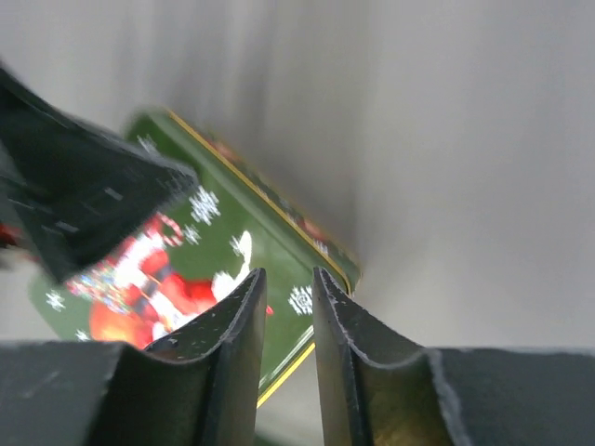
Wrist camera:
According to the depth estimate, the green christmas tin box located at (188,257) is 0.207 m from the camera.
